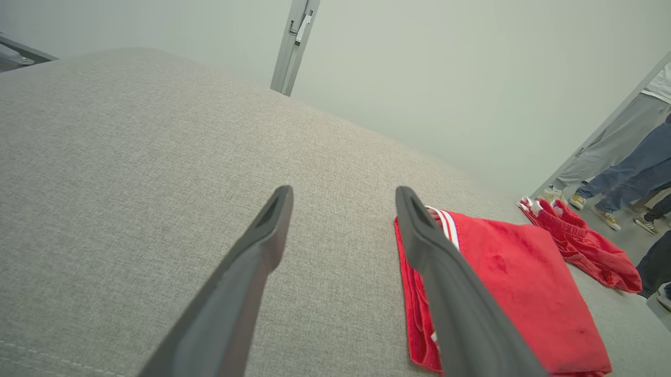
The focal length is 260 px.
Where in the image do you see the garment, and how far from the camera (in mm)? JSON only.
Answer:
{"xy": [513, 278], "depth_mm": 231}

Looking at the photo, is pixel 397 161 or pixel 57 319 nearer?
pixel 57 319

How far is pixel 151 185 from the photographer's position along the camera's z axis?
0.210 m

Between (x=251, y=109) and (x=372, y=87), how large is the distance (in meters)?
0.491

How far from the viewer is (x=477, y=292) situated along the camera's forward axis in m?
0.062

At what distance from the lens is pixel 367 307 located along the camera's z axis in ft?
0.679

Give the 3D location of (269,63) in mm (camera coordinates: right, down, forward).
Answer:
(-188, -335, 734)

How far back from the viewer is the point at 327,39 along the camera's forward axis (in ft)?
2.315

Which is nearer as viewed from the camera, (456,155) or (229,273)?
(229,273)

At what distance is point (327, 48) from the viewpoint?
71.8 centimetres

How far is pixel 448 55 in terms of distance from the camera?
68.8 centimetres

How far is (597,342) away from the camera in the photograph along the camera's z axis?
0.225m

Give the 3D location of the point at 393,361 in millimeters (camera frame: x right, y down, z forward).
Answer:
(44, 136, 191)

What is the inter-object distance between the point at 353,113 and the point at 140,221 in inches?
27.21

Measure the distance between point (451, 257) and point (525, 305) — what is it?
22.4cm

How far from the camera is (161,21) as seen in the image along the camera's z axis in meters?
0.693

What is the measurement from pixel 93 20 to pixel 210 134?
31.83 inches

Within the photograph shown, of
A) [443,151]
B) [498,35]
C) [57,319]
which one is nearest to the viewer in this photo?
[57,319]
